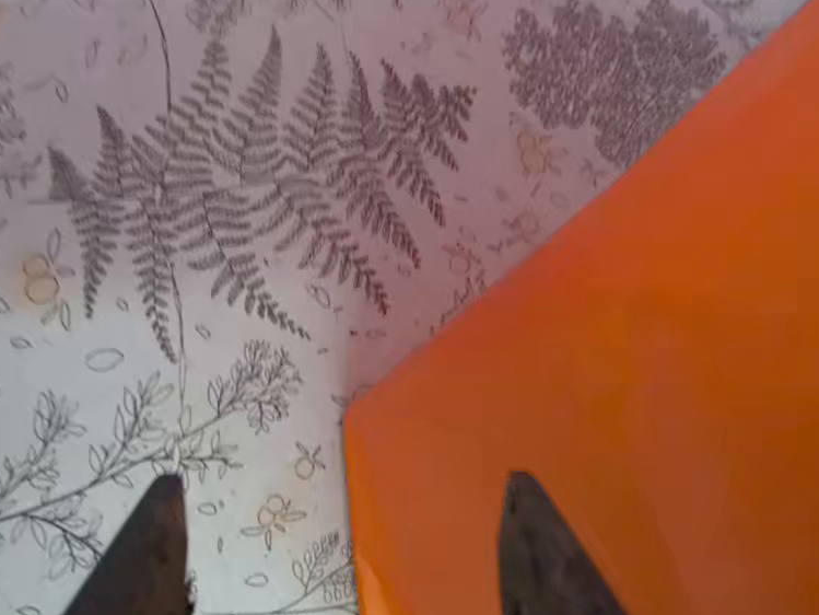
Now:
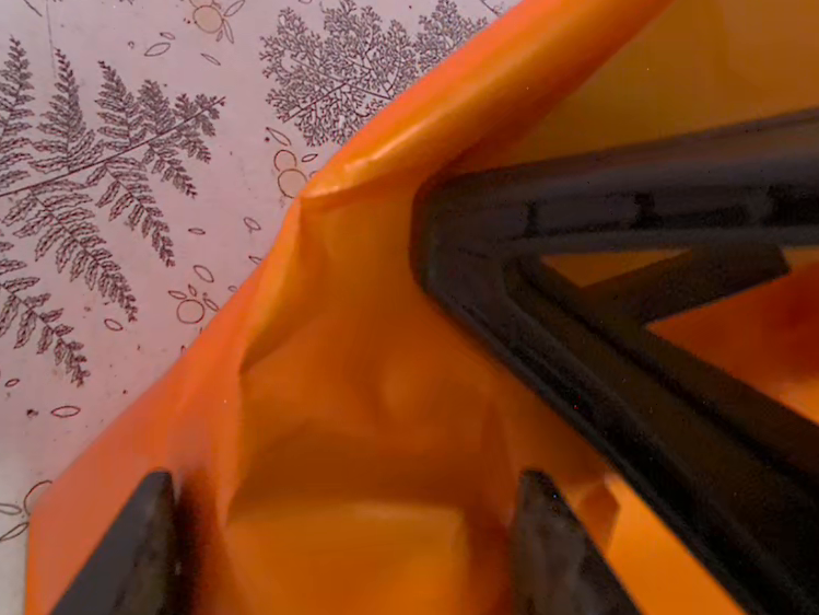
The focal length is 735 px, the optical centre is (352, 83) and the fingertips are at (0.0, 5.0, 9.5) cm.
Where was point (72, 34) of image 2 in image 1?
[359, 38]
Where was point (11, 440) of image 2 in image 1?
[341, 352]
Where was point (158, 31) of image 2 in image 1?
[421, 32]
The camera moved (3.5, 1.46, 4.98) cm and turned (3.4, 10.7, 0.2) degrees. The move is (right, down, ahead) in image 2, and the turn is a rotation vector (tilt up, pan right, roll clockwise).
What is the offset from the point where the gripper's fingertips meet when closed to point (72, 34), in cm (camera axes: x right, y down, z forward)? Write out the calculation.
Same point in image 1: (359, 38)
Lens distortion: small
With the camera's turn undone = (359, 38) rotated by (-3.4, -10.7, -0.2) degrees = (220, 82)
Parallax in x = 220 - 72 = 148 px
Pixels from centre = 220 - 352 = -132 px
Depth = (focal length * move right - pixels from centre * move ahead) / parallax = (735 * 3.5 - (-132) * 4.98) / 148 = (2572.5 - (-657.36)) / 148 = 3229.86 / 148 = 21.8 cm
Right of the camera = (x - centre x) * depth / focal length = (72 - 352) * 21.8 / 735 = -8.3 cm
Down from the camera = (y - centre y) * depth / focal length = (34 - 83) * 21.8 / 735 = -1.5 cm
From the fingertips = (right, down, depth) - fingertips = (-8.3, -1.5, 21.8) - (0.0, 5.0, 9.5) = (-8.3, -6.5, 12.3) cm
Between the fingers? no
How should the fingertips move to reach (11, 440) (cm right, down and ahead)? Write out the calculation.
Same point in image 1: (341, 352)
Lens distortion: small
With the camera's turn undone = (341, 352) rotated by (-3.4, -10.7, -0.2) degrees = (201, 409)
Parallax in x = 201 - 11 = 190 px
Pixels from centre = 201 - 352 = -151 px
Depth = (focal length * move right - pixels from centre * move ahead) / parallax = (735 * 3.5 - (-151) * 4.98) / 190 = (2572.5 - (-751.98)) / 190 = 3324.48 / 190 = 17.5 cm
Right of the camera ≈ -8.1 cm
Down from the camera ≈ 7.9 cm
From the fingertips = (right, down, depth) - fingertips = (-8.1, 7.9, 17.5) - (0.0, 5.0, 9.5) = (-8.1, 2.9, 8.0) cm
Between the fingers? no
